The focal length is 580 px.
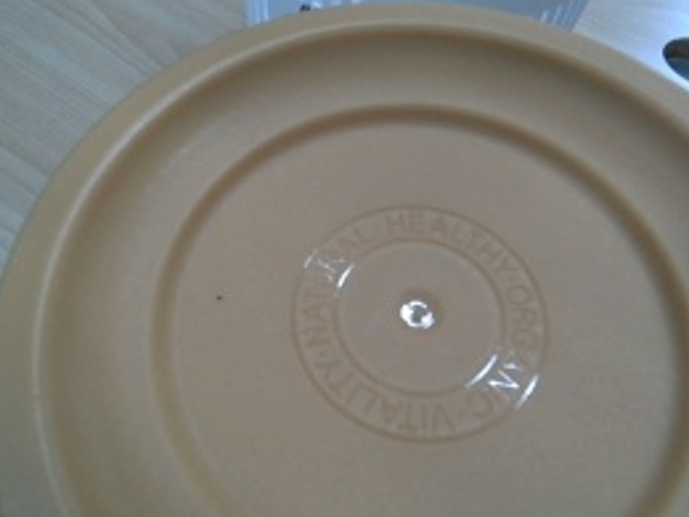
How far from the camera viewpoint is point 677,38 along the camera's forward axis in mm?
354

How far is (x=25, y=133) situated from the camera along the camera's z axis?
0.266m

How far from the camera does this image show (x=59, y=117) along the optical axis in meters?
0.274

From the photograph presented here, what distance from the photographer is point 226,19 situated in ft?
1.080

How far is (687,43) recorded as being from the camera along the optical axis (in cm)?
35.6

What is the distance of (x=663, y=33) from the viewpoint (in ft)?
1.168

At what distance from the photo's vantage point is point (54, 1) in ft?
1.076

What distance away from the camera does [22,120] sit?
10.69 inches

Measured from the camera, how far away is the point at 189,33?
31.9cm
